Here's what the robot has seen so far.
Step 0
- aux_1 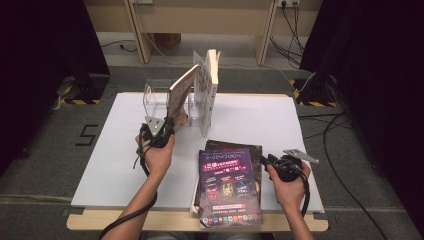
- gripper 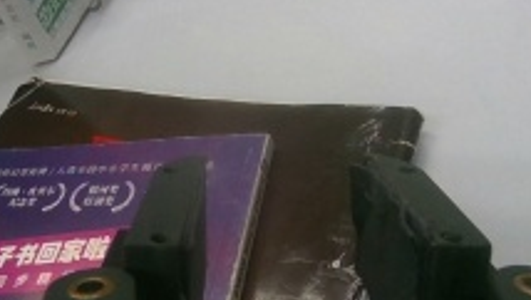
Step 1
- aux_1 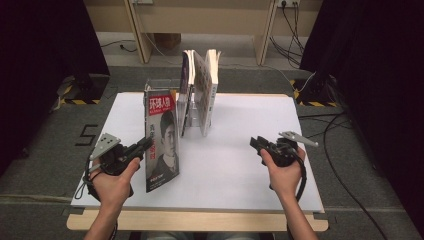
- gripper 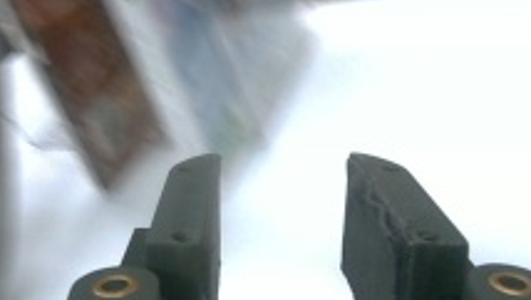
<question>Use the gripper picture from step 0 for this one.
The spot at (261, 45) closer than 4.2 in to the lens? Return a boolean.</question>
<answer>false</answer>
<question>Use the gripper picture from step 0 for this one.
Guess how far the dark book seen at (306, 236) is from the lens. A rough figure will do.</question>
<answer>7 in</answer>
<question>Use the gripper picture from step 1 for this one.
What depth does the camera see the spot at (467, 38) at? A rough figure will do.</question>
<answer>15 in</answer>
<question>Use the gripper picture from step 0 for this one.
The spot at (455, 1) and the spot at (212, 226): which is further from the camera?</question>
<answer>the spot at (455, 1)</answer>
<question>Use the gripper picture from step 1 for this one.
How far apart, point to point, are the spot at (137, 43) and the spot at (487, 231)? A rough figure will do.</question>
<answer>8 in</answer>
